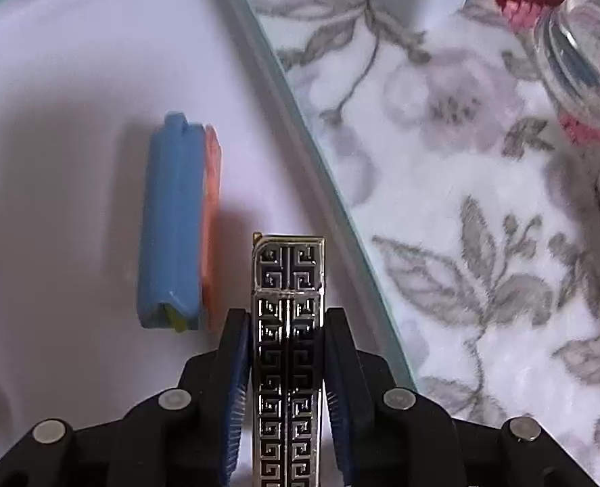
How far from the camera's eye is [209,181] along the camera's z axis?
0.138 meters

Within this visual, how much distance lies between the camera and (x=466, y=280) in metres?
0.164

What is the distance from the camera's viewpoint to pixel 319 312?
0.114m

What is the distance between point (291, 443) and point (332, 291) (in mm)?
63

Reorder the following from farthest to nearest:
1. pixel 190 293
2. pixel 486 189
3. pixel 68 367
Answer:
pixel 486 189 > pixel 68 367 > pixel 190 293

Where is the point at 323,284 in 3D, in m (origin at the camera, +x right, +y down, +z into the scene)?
(0.007, 0.011, 0.114)

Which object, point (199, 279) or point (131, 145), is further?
point (131, 145)

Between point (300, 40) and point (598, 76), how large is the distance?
0.167m

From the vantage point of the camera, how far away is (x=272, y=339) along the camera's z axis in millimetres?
114

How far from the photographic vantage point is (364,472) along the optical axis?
69 millimetres

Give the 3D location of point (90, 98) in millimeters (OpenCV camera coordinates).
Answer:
(-100, -68, 172)

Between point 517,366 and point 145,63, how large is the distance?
218mm

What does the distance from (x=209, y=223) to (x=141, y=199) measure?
0.047 meters

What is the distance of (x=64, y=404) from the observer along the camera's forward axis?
0.481 feet

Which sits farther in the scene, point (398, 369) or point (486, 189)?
point (486, 189)

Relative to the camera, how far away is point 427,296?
0.162 meters

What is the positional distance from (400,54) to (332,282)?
0.114 meters

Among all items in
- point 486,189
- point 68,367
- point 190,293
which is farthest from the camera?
point 486,189

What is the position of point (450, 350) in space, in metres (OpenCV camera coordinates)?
(0.061, 0.044, 0.158)

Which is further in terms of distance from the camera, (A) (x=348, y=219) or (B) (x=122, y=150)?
(B) (x=122, y=150)

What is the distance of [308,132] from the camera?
141 millimetres

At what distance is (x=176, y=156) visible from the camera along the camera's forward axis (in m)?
0.125

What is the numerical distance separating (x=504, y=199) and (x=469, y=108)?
46 millimetres
